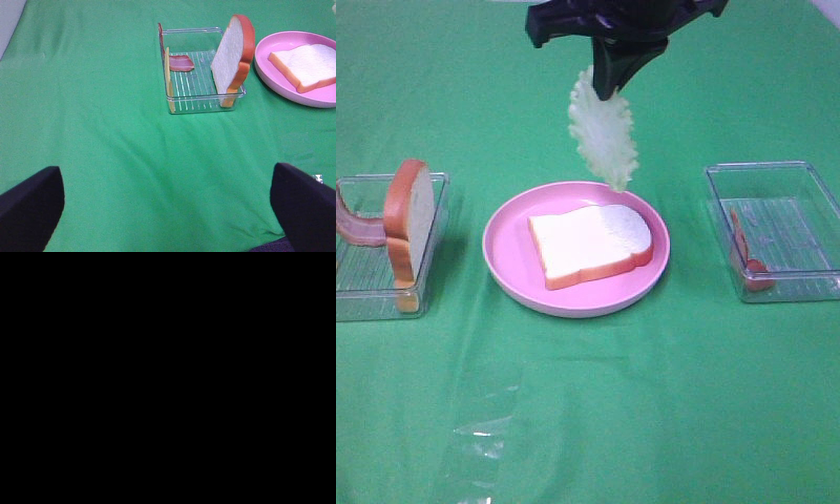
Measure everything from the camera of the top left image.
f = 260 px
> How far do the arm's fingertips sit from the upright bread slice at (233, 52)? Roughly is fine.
I'd put it at 13 in.
